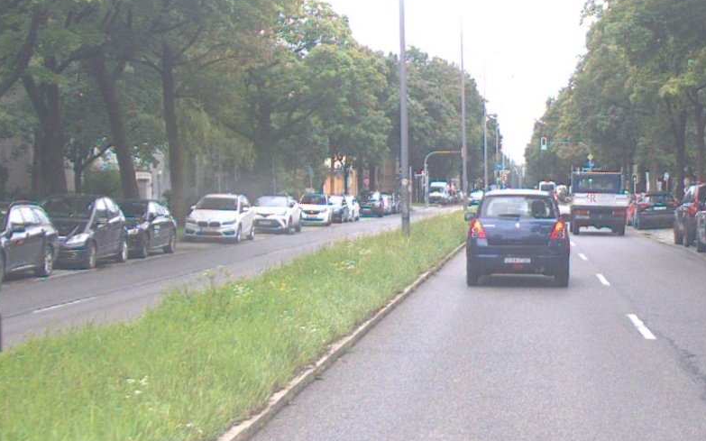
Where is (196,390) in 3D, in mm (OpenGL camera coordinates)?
(-913, -957, -8828)

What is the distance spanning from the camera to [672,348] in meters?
14.3

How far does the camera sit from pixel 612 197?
5085 centimetres

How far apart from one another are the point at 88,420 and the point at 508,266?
15378 millimetres

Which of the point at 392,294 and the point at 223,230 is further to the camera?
the point at 223,230

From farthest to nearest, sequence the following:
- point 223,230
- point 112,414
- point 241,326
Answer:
point 223,230 > point 241,326 > point 112,414

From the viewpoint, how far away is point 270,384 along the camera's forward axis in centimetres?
992

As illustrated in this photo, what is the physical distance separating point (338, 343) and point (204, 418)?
5.47 meters

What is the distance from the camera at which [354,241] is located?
83.7 ft

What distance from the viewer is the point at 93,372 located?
949 centimetres

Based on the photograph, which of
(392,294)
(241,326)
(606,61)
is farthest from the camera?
(606,61)

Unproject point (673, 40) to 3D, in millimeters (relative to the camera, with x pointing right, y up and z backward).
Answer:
(9030, 4867, -40361)

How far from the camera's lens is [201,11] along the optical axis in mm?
42497

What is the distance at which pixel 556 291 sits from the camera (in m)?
22.4

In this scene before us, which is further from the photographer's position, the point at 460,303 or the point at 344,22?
the point at 344,22

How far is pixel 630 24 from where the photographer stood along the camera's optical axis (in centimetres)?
3605

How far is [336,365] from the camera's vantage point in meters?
12.8

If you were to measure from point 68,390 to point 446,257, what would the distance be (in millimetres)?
22154

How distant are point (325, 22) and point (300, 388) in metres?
63.8

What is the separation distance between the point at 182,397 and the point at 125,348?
89.1 inches

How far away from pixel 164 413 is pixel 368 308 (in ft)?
28.2

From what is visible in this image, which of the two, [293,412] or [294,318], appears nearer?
[293,412]

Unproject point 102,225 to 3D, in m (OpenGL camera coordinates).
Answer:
(-5.71, -0.08, -34.57)
